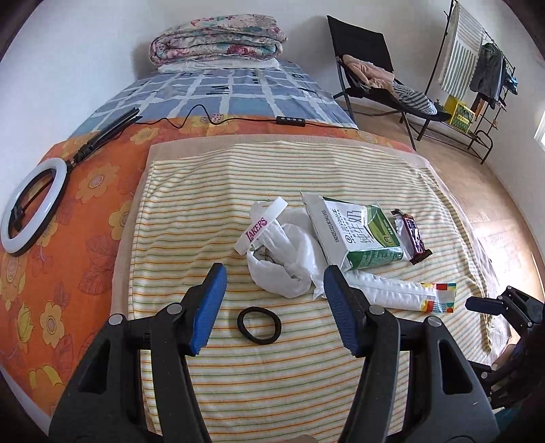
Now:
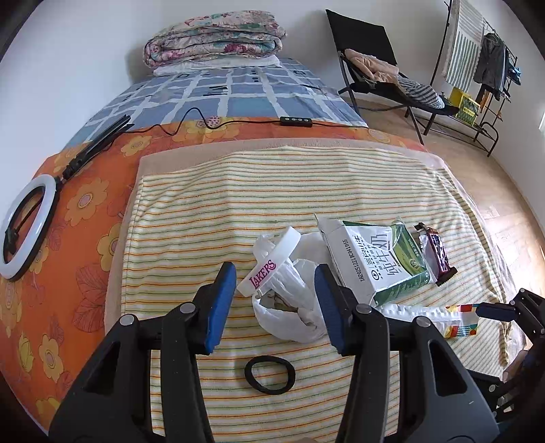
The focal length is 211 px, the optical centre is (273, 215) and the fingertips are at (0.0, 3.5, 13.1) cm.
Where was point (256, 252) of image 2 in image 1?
[252, 215]
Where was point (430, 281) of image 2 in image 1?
[404, 257]
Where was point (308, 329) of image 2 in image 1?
[293, 281]
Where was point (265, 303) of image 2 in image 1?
[257, 257]
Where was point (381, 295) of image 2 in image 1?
[354, 256]
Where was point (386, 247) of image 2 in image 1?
[361, 222]
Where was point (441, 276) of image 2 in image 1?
[416, 256]
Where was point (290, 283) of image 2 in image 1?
[278, 240]
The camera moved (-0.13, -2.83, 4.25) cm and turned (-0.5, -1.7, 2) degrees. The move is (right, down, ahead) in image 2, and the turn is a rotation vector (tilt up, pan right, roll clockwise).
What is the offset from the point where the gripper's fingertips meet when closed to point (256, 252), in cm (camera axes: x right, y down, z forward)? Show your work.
Same point in image 1: (252, 215)
Lens distortion: small
Corrected for the turn = (252, 215) rotated by (0.5, 1.7, -2) degrees = (258, 214)
Disparity in y = 214 - 252 = -38 px
Pixels from centre = 214 - 215 = -1 px
Depth = (focal length × move down - pixels from centre × move ahead) / disparity = (211 × (-2.83) - (-1) × 4.25) / (-38) = (-597.13 - (-4.25)) / (-38) = -592.88 / (-38) = 15.6 cm
Right of the camera = (x - centre x) × depth / focal length = (256 - 273) × 15.6 / 211 = -1.3 cm
Down from the camera = (y - centre y) × depth / focal length = (252 - 215) × 15.6 / 211 = 2.7 cm
From the fingertips = (right, down, depth) - fingertips = (-1.3, 2.7, 15.6) - (0.0, 3.5, 13.1) = (-1.3, -0.8, 2.5) cm
Would closing now pinch that exact spot? no
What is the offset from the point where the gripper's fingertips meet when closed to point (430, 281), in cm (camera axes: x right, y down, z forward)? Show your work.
Same point in image 1: (404, 257)
Lens distortion: too large to triangulate
Depth ≈ 17.9 cm
Right of the camera ≈ 17.7 cm
Down from the camera ≈ 7.5 cm
From the fingertips = (right, down, depth) - fingertips = (17.7, 7.5, 17.9) - (0.0, 3.5, 13.1) = (17.7, 4.0, 4.8) cm
Would closing now pinch that exact spot? no
